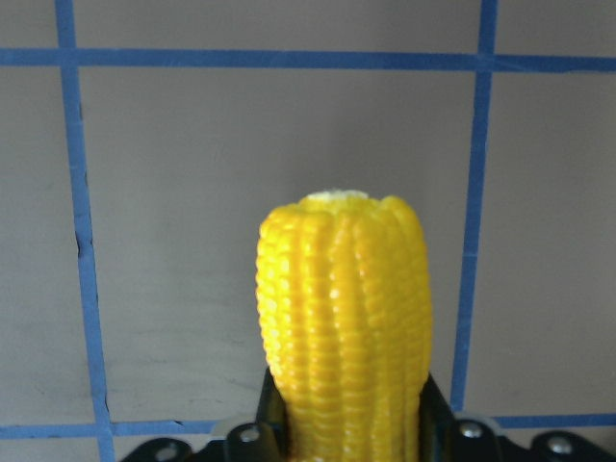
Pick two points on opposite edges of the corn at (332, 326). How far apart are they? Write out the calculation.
Physical span ~ 5.0 cm
Edge pixels: (260, 326), (430, 326)
Apparent span = 430 - 260 = 170 px
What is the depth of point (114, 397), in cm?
29.3
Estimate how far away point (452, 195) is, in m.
0.27
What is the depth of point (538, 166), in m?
0.27
